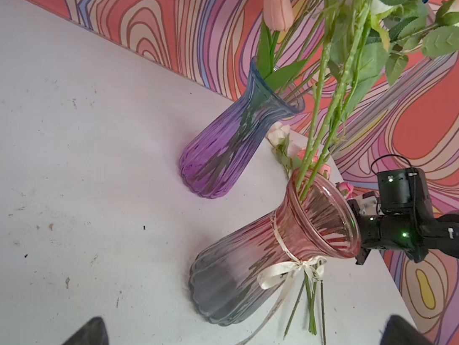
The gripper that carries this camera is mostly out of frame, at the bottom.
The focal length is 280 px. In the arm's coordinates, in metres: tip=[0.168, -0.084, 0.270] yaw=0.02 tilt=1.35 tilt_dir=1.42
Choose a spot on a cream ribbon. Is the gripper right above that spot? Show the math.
Cream ribbon: pixel (280, 273)
Spot straight below the gripper: below the image
Offset right in the image ≈ 0.132 m
Offset up in the image ≈ 0.113 m
Image right, in the arm's axes = (cos(yaw), sin(yaw)) = (cos(0.02), sin(0.02)) = (1.000, 0.020)
Image up, in the arm's axes = (-sin(yaw), cos(yaw)) = (-0.020, 1.000)
Move = offset right * image right + offset up * image up = 0.132 * (1.000, 0.020) + 0.113 * (-0.020, 1.000) = (0.130, 0.116) m
Goal = tip + move = (0.168, -0.084) + (0.130, 0.116) = (0.298, 0.032) m
Distance to move = sqrt(0.130^2 + 0.116^2) = 0.174 m
Lined up (within 0.02 m)? 0.174 >= 0.02, so no
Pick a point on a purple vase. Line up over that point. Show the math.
Purple vase: pixel (215, 157)
Spot straight below the gripper: below the image
Offset right in the image ≈ 0.081 m
Offset up in the image ≈ 0.312 m
Image right, in the arm's axes = (cos(yaw), sin(yaw)) = (cos(0.02), sin(0.02)) = (1.000, 0.020)
Image up, in the arm's axes = (-sin(yaw), cos(yaw)) = (-0.020, 1.000)
Move = offset right * image right + offset up * image up = 0.081 * (1.000, 0.020) + 0.312 * (-0.020, 1.000) = (0.075, 0.314) m
Goal = tip + move = (0.168, -0.084) + (0.075, 0.314) = (0.243, 0.230) m
Distance to move = sqrt(0.075^2 + 0.314^2) = 0.323 m
Lined up to begin with (within 0.02 m)? 0.323 >= 0.02, so no
